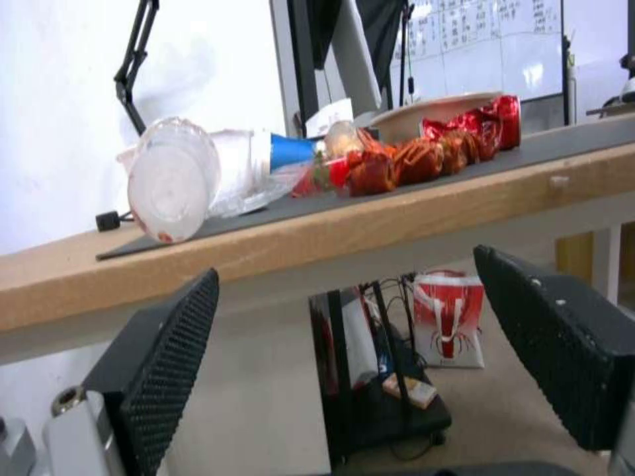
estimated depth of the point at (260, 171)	0.514 meters
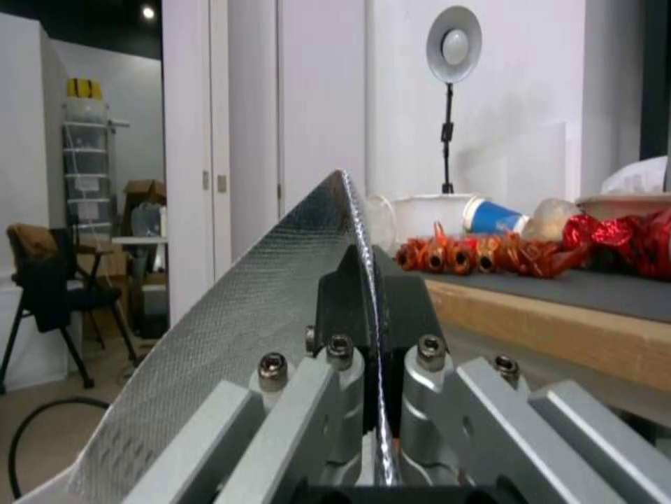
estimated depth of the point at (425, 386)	0.089 meters
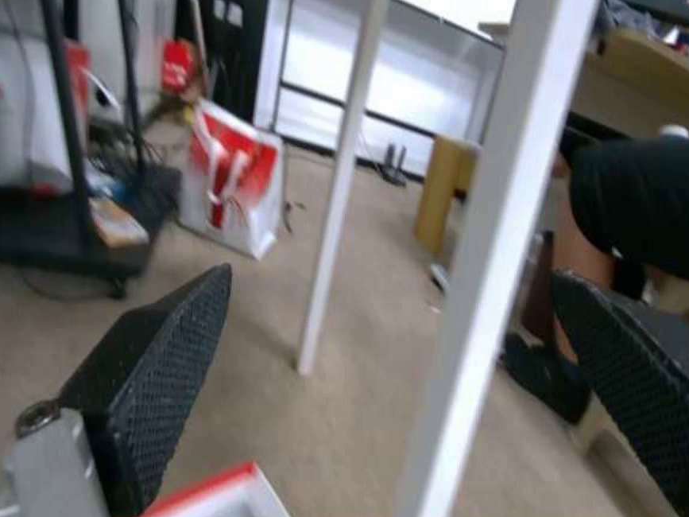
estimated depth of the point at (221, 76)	2.613 meters
